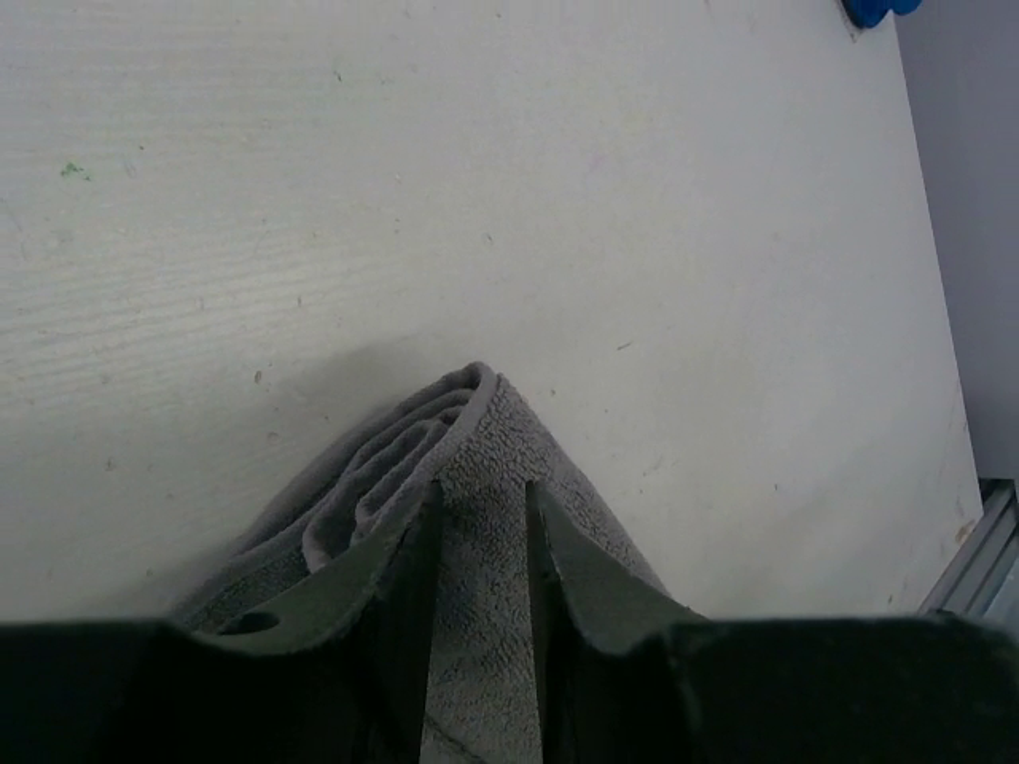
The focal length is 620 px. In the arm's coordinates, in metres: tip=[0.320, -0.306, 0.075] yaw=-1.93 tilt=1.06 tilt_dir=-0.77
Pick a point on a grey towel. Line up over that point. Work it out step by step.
Grey towel: pixel (468, 433)
Going straight down, the gripper lands at: (475, 488)
Offset right in the image ≈ -0.002 m
Offset up in the image ≈ 0.013 m
Image right, in the arm's axes = (cos(yaw), sin(yaw)) = (cos(-1.93), sin(-1.93)) = (-0.352, -0.936)
Image up, in the arm's axes = (-sin(yaw), cos(yaw)) = (0.936, -0.352)
Move = offset right × image right + offset up × image up = -0.002 × (-0.352, -0.936) + 0.013 × (0.936, -0.352) = (0.013, -0.003) m
New position = tip + move = (0.320, -0.306) + (0.013, -0.003) = (0.333, -0.309) m
Distance to move = √(0.013² + (-0.003)²) = 0.013 m
Lined up already (within 0.02 m)? 0.013 < 0.02, so yes
